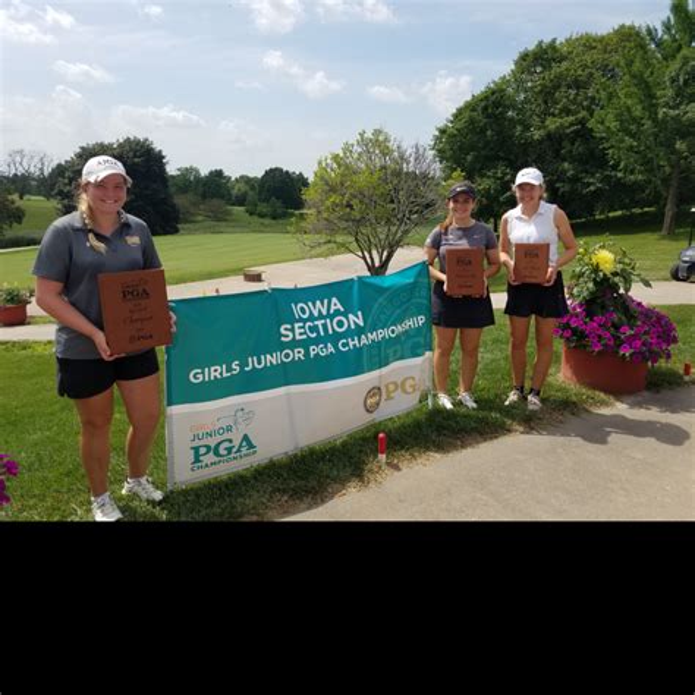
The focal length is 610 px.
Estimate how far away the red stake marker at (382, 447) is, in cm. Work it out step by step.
Edge pixels: (382, 432), (382, 463)
Actual size parallel to the image plane ≈ 22.4 cm
Size in the image = 463 − 432 = 31 px
Depth = focal length × actual size / size in the image = 610 × 22.4 / 31 = 440.8 cm
